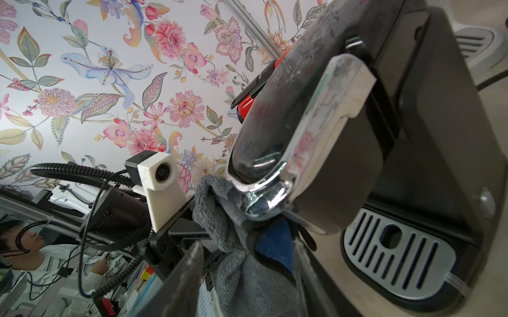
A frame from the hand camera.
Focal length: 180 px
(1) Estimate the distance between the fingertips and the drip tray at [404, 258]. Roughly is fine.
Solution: roughly 0.22m
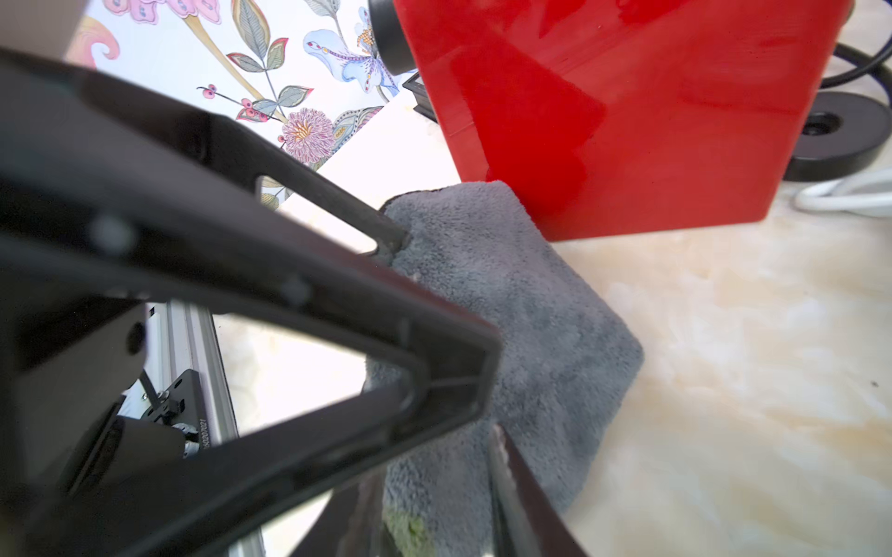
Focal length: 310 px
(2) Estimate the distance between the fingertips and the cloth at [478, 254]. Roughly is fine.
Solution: roughly 0.06m
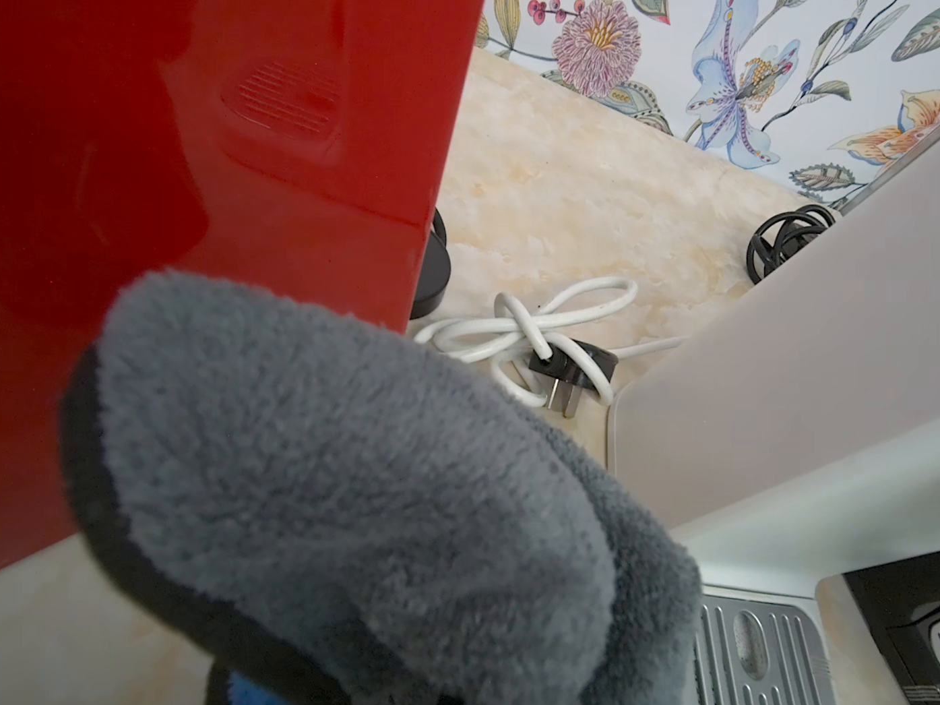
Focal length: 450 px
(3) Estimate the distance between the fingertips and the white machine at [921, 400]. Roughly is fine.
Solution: roughly 0.13m
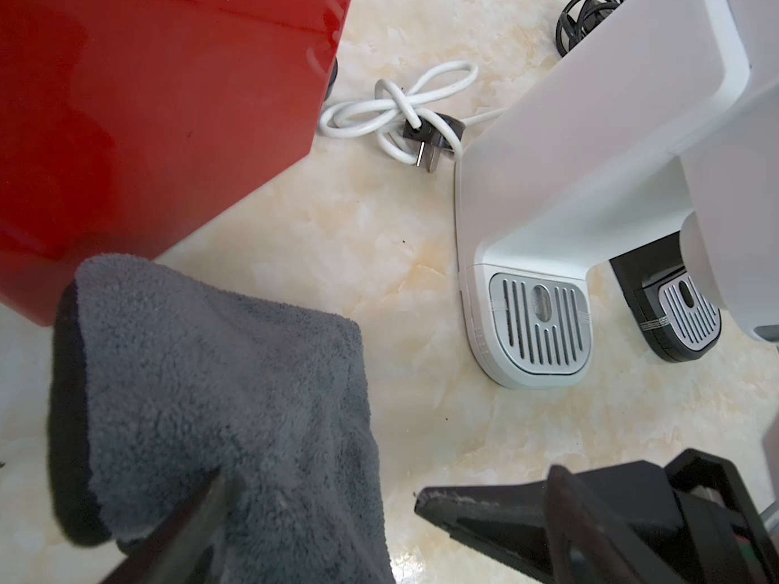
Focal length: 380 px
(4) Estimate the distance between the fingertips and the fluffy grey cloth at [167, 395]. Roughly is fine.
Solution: roughly 0.06m
